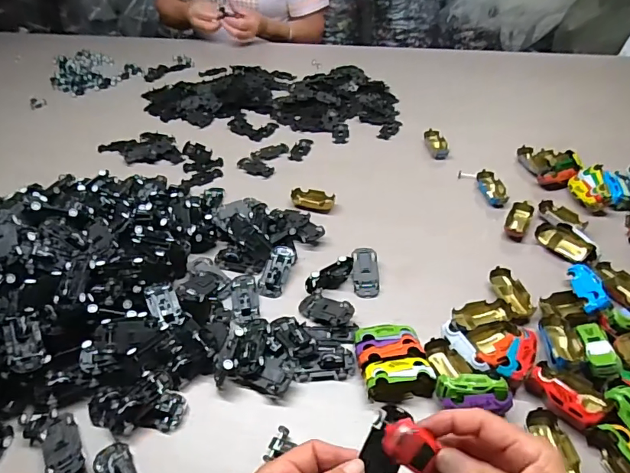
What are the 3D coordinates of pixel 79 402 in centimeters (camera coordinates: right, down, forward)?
(-22.9, 16.1, 43.4)

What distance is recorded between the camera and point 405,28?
214.4cm

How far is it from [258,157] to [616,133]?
0.596 meters

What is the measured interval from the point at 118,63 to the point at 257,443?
1.002m

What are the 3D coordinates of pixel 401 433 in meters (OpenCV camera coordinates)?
(0.056, 0.129, 0.291)

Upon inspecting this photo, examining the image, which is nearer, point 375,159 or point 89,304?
point 89,304

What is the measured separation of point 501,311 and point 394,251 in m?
0.147

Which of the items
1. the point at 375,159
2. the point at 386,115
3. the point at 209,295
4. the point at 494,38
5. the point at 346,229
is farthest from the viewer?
the point at 494,38

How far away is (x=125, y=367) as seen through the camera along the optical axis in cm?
43.3

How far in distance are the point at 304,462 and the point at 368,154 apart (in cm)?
53.7

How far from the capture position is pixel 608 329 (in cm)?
45.2

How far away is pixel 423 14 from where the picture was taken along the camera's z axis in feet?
6.979

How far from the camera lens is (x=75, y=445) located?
39.3 cm

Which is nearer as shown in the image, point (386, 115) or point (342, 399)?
point (342, 399)

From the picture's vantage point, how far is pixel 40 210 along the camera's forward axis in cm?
52.8

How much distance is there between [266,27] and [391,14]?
117.6cm

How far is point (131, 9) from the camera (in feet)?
8.037

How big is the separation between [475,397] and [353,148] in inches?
18.77

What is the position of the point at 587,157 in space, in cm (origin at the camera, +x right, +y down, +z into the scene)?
(41.1, -11.9, 67.1)

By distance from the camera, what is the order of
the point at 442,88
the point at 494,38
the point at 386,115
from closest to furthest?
the point at 386,115, the point at 442,88, the point at 494,38

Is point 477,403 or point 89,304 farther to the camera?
point 89,304

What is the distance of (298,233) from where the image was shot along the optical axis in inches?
22.89

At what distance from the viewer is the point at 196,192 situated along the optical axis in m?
0.679
